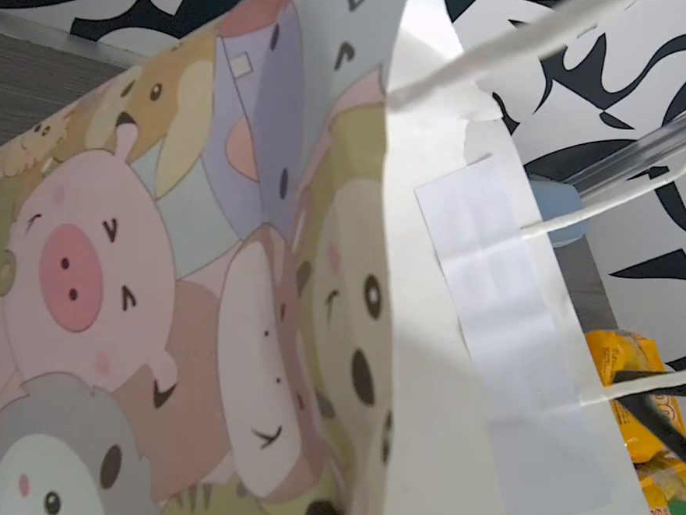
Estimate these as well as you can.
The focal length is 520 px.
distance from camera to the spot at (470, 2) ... 47 centimetres
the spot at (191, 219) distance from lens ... 13 centimetres
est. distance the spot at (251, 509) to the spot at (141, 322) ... 6 centimetres
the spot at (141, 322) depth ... 14 centimetres
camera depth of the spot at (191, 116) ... 14 centimetres
